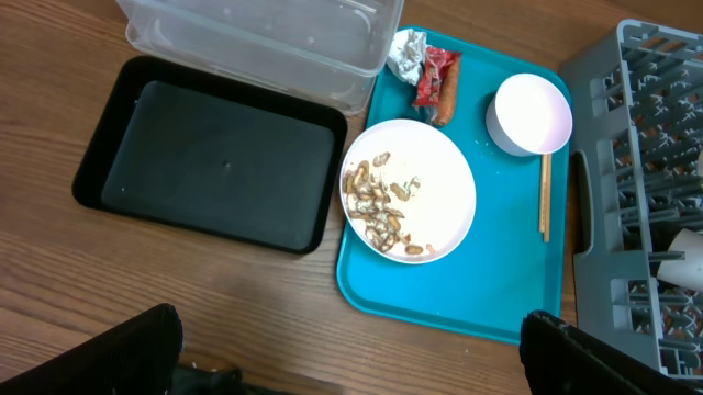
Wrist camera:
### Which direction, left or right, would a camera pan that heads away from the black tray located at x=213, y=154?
right

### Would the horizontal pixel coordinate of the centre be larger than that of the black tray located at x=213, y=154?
yes

